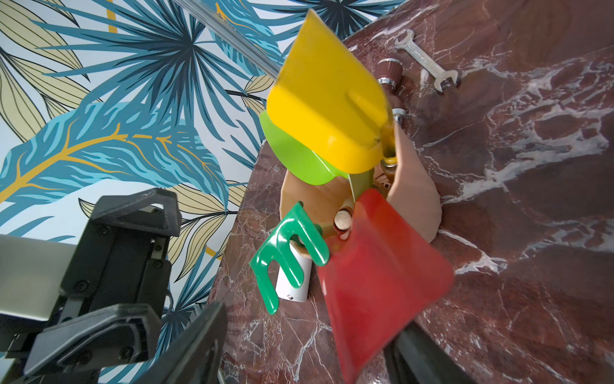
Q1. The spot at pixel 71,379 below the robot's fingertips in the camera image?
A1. Yes.

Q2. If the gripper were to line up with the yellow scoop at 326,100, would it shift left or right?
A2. Right for the yellow scoop at 326,100.

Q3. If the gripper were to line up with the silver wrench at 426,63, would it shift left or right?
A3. Right for the silver wrench at 426,63.

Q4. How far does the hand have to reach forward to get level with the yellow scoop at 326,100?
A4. It's 6.4 centimeters.

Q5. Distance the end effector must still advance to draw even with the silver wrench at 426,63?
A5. 27.4 centimeters ahead.

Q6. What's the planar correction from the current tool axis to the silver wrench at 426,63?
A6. Move the gripper 16.8 centimeters to the right and 10.0 centimeters up.

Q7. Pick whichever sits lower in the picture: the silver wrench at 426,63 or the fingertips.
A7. The fingertips are lower in the picture.

